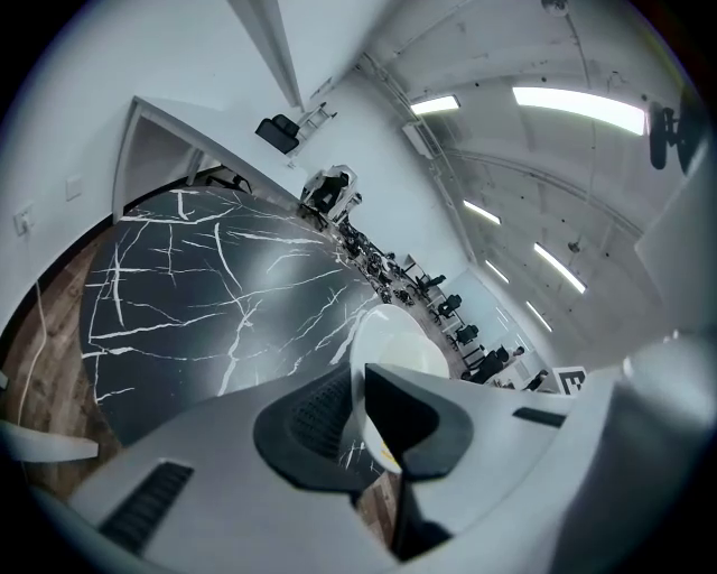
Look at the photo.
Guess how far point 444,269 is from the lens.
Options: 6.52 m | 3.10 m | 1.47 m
6.52 m
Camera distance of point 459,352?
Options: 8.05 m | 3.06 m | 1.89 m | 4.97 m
4.97 m
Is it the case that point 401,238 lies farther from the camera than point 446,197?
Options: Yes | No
Yes
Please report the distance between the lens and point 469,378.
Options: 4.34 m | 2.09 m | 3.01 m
2.09 m
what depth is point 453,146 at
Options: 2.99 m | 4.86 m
2.99 m
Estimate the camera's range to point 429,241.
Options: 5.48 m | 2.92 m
5.48 m
